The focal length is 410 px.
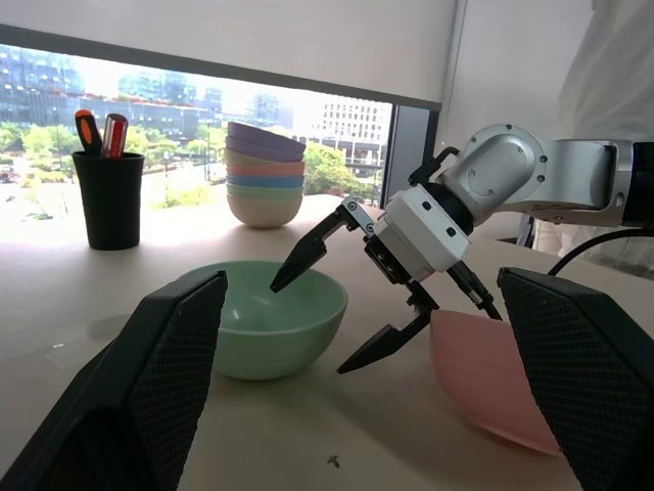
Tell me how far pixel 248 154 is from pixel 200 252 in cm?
17.4

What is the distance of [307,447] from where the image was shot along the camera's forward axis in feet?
0.766

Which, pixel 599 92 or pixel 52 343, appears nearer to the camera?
pixel 52 343

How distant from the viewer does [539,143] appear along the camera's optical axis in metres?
0.262

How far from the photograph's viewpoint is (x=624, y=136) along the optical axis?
71.3 centimetres

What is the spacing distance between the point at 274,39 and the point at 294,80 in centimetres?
9.7

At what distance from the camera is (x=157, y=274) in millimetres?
457

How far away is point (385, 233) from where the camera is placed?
25.0cm

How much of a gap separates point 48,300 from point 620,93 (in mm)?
928

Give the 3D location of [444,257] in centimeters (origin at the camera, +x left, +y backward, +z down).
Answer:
(-6.7, -23.0, 0.6)

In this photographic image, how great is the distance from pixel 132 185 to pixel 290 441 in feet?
1.337

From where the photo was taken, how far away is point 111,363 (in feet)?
0.204

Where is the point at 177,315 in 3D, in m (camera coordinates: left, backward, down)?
(0.027, -0.073, 0.013)

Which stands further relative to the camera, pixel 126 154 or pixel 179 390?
pixel 126 154

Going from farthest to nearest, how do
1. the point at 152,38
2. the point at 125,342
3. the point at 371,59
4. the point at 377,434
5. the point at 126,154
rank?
the point at 371,59, the point at 152,38, the point at 126,154, the point at 377,434, the point at 125,342

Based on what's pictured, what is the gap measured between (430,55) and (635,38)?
0.540 meters

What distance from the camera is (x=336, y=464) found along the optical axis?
0.732 feet

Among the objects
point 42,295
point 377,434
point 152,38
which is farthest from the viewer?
point 152,38

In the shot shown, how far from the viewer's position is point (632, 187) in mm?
255

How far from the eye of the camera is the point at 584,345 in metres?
0.071

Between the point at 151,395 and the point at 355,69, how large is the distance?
1.029 meters

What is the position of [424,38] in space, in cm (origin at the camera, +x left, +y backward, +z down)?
(-27.1, -109.9, -57.2)

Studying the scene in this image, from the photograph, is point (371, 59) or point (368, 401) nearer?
point (368, 401)
